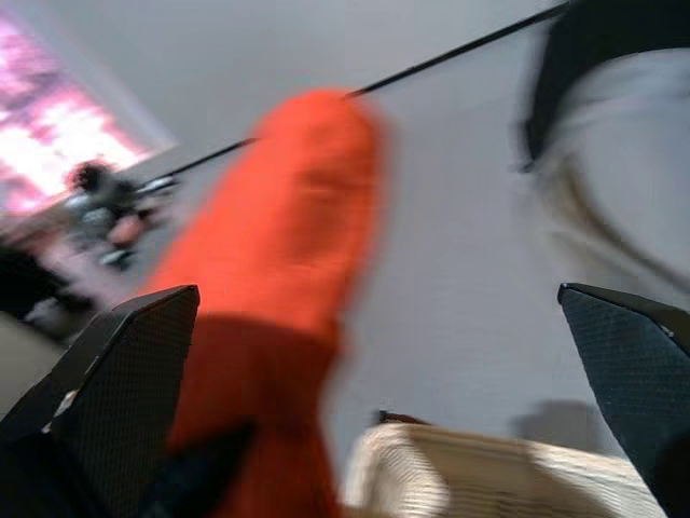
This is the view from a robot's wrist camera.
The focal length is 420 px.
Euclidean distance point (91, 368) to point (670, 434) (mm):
99
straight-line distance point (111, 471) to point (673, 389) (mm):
95
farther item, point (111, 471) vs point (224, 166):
point (224, 166)
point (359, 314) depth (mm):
1064
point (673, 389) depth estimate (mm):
73
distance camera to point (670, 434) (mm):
75
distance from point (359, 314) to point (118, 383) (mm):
1004
